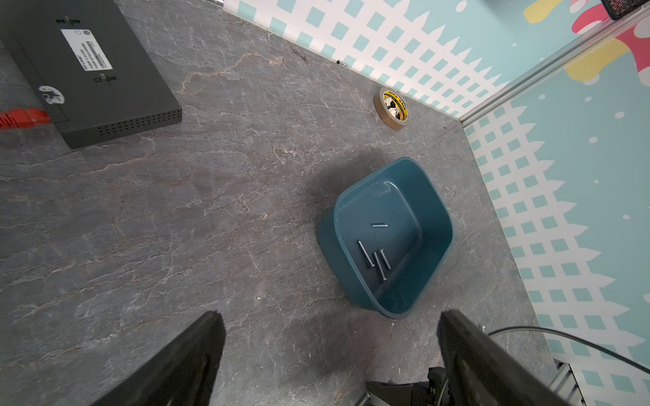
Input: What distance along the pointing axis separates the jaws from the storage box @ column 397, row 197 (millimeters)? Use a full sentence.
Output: The along-axis distance from the fingertips to the storage box @ column 397, row 197 works out to 331 mm.
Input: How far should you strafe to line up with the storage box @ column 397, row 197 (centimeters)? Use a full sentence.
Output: To line the gripper up with the storage box @ column 397, row 197, it needs to move 13.6 cm right.
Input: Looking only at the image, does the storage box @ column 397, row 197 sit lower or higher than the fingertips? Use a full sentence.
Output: The storage box @ column 397, row 197 is higher in the image.
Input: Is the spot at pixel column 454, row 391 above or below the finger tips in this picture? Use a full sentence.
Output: The spot at pixel column 454, row 391 appears below the finger tips in the picture.
